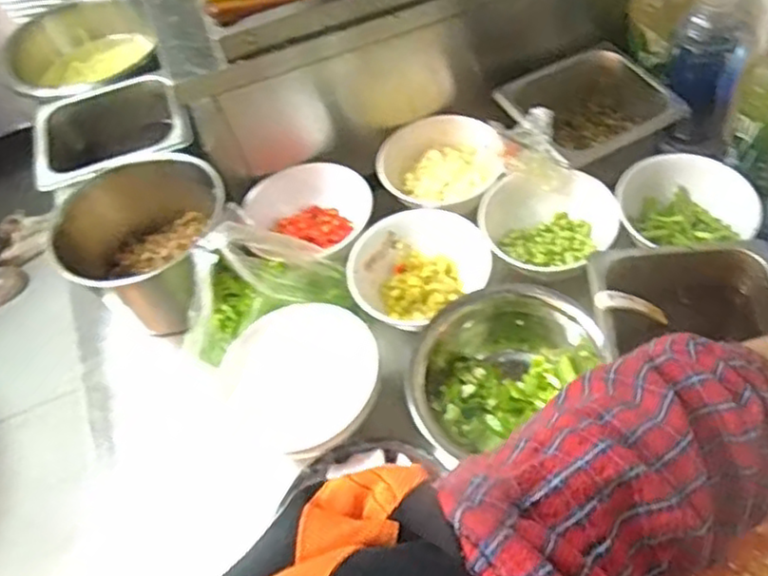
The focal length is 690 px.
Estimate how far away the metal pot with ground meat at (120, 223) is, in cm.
78.0
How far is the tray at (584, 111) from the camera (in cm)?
82.5
